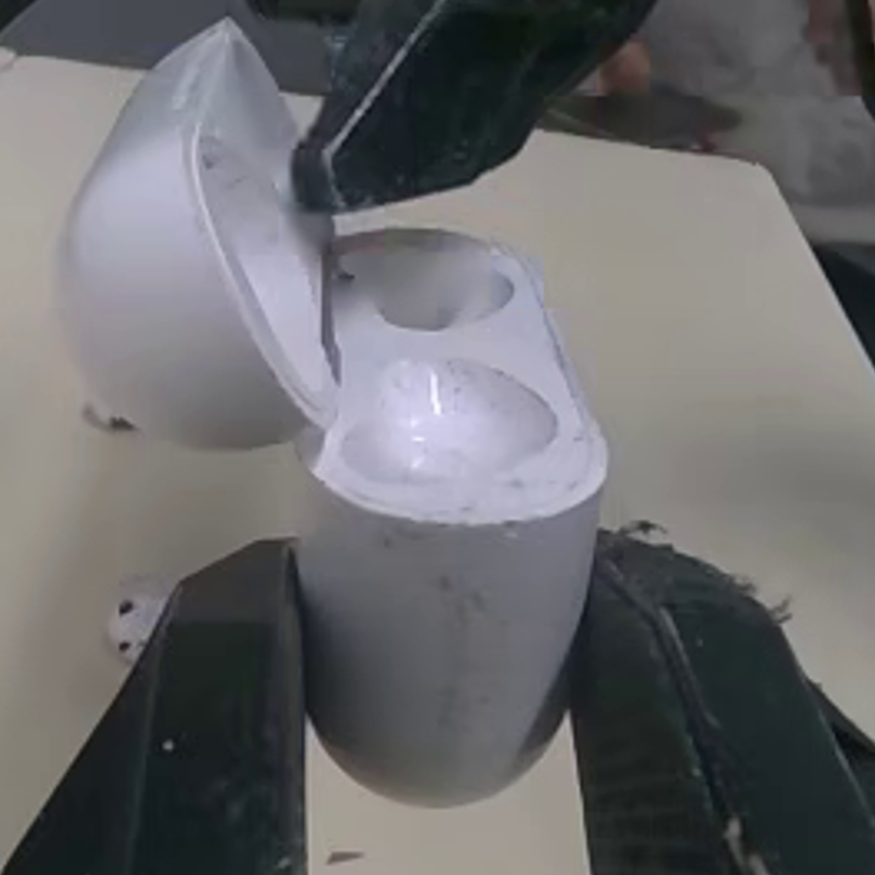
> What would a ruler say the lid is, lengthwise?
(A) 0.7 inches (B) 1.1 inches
B
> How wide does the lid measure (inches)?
0.8 inches.
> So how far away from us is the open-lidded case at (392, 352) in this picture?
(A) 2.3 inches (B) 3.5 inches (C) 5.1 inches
B
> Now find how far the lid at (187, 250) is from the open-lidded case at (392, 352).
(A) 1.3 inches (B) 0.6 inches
B
